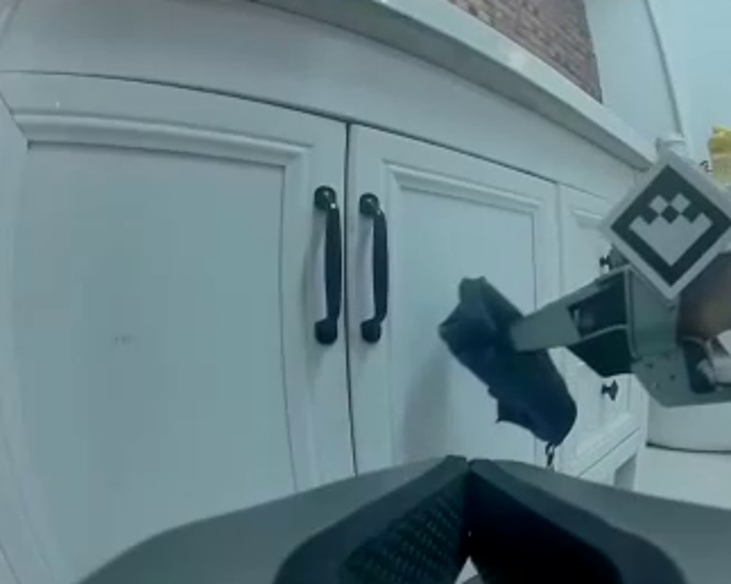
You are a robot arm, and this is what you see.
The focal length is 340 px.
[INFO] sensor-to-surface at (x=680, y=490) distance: 20.6 inches.
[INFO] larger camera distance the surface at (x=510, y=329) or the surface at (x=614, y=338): The surface at (x=510, y=329).
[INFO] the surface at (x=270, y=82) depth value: 10.3 inches.
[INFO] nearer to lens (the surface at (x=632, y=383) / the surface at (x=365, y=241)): The surface at (x=365, y=241).
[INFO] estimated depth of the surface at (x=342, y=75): 11.2 inches.
